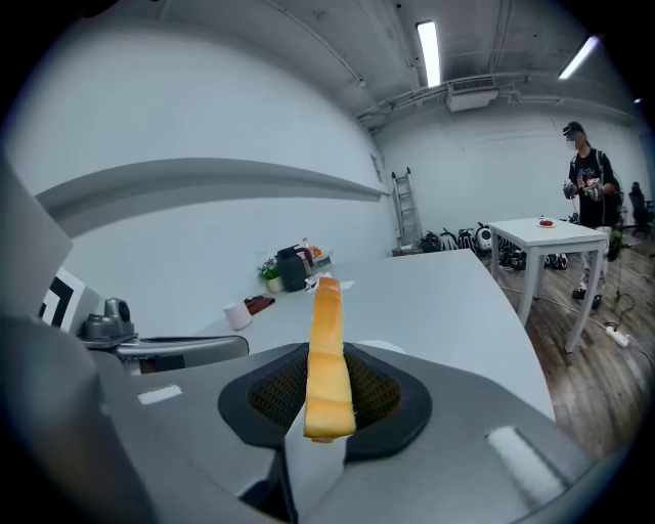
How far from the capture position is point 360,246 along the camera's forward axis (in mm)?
1797

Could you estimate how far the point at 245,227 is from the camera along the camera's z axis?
2.541 ft

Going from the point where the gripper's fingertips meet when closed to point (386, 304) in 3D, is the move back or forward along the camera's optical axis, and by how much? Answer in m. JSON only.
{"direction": "forward", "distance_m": 0.304}

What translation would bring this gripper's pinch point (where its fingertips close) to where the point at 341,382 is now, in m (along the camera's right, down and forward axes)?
(0.015, 0.015, -0.030)

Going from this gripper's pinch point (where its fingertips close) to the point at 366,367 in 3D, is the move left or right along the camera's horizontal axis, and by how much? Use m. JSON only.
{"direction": "right", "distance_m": 0.028}

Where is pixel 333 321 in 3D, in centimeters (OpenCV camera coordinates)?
(0.4, 4.1, 10.5)

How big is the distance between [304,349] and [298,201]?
3.805 ft

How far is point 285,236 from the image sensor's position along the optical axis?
0.983m

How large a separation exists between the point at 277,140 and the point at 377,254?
1817 mm

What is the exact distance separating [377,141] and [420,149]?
0.946m

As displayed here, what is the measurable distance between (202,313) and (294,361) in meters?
0.741

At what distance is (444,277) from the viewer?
1.417 feet

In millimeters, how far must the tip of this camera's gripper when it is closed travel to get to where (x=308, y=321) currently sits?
359

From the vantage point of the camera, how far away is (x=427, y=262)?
600 mm

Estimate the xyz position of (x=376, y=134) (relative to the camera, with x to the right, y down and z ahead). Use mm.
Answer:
(1066, -2851, 2731)

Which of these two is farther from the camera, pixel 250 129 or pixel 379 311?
pixel 250 129

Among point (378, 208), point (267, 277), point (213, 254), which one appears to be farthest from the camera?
point (378, 208)

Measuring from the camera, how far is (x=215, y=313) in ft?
2.000

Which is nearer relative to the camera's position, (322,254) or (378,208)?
(322,254)

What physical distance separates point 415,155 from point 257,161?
319.1cm

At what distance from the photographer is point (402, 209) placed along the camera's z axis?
113.27 inches

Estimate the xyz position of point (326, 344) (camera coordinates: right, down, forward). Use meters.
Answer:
(0.000, 0.053, 0.096)

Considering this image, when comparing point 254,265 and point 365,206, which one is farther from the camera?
point 365,206

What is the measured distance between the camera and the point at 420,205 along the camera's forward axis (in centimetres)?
268.1

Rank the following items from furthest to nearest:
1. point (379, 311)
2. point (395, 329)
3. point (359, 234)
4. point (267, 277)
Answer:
point (359, 234) > point (267, 277) > point (379, 311) > point (395, 329)

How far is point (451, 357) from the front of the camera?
0.187m

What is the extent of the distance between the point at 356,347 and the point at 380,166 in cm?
337.9
